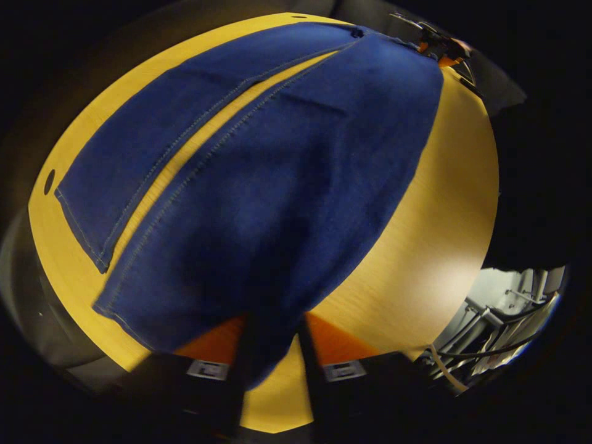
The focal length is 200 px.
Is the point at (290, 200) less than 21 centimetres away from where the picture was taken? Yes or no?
Yes

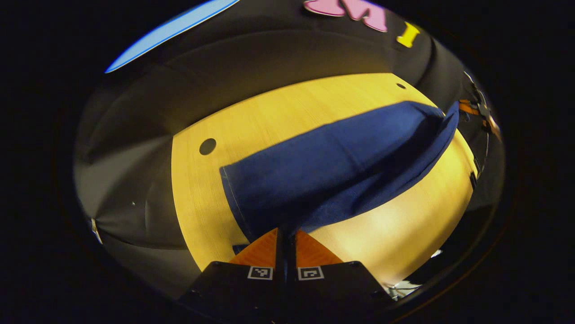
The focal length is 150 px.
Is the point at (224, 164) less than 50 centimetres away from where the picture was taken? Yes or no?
Yes

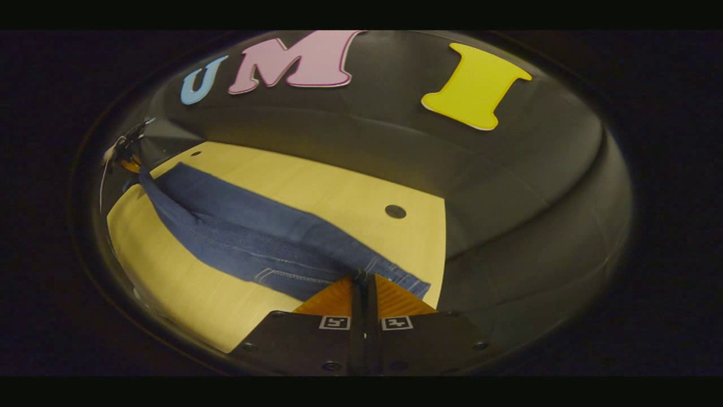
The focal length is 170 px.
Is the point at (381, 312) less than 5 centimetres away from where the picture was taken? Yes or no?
No

